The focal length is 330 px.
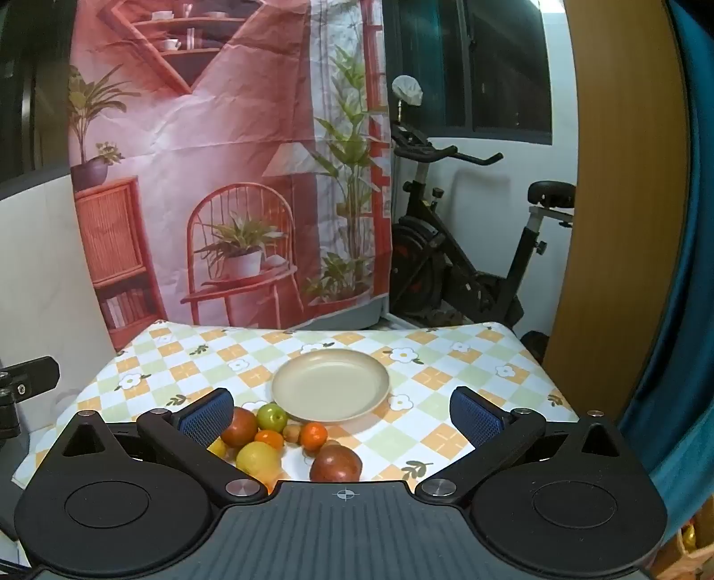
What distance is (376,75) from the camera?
1.160 meters

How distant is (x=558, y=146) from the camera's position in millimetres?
1057

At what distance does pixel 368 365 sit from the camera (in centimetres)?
59.1

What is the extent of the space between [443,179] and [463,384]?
1392 mm

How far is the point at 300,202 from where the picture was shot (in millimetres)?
1194

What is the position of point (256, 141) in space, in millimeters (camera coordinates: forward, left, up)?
(998, 290, 577)

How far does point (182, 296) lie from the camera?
40.52 inches

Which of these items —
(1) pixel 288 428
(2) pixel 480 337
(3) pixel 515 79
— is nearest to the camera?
(1) pixel 288 428

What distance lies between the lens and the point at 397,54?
1.625 m

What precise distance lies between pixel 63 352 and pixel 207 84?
115.5 centimetres

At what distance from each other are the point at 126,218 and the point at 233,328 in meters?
0.502

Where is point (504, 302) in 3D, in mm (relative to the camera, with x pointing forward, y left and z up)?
(1244, -660, 38)

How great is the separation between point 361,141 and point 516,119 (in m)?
0.783

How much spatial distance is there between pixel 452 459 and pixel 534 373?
0.276 metres

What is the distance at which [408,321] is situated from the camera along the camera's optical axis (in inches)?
66.10

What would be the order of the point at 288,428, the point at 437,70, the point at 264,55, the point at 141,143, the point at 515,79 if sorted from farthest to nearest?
the point at 437,70, the point at 515,79, the point at 264,55, the point at 141,143, the point at 288,428

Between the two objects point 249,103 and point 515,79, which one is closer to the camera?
point 249,103

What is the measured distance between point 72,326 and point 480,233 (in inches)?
74.18

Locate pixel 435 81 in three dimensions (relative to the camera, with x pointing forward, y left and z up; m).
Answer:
(1.553, -0.545, 1.350)

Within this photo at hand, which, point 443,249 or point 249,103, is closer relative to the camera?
point 249,103

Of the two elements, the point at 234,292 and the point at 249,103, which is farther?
the point at 234,292

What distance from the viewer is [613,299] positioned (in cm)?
64.1

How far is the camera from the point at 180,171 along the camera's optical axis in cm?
88.2
